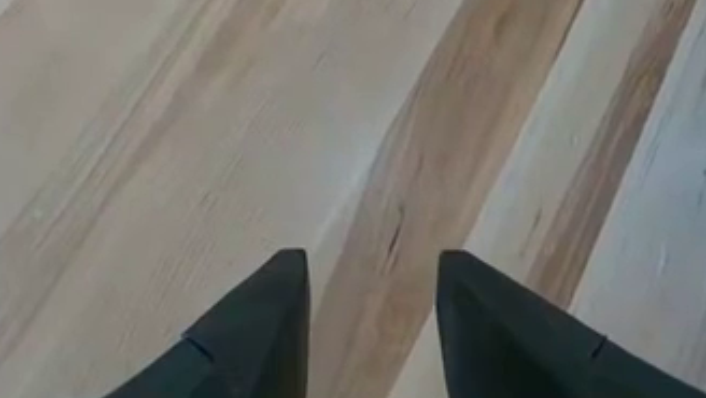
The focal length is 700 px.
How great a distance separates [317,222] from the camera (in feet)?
0.785

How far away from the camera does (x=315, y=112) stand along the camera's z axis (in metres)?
0.248

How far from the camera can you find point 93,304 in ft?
0.706

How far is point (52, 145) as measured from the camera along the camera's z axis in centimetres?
22.3

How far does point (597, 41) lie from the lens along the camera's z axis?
0.287 metres

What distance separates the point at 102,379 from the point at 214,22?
127 millimetres

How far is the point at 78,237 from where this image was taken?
0.218m

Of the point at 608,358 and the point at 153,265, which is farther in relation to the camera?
the point at 153,265

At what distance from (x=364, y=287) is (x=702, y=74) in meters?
0.174

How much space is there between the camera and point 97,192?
22.3 centimetres

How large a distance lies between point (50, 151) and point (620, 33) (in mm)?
227

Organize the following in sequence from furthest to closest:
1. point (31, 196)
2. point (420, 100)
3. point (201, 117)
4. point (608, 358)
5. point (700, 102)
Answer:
point (700, 102)
point (420, 100)
point (201, 117)
point (31, 196)
point (608, 358)

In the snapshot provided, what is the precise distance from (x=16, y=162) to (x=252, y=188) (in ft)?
0.253

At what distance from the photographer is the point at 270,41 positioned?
250 millimetres

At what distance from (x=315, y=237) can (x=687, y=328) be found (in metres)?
0.143

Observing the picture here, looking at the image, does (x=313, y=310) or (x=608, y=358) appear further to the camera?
(x=313, y=310)

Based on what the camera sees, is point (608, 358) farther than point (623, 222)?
No

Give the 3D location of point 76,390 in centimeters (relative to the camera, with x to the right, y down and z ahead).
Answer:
(-8.4, 5.8, 20.8)

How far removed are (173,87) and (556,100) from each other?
147 millimetres

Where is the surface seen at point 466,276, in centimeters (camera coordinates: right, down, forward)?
(1.5, 1.0, 9.7)

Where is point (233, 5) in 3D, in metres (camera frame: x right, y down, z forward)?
(-0.044, -0.071, 0.250)

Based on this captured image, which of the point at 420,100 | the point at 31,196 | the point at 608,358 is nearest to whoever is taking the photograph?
the point at 608,358

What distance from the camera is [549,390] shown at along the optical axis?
0.225 ft
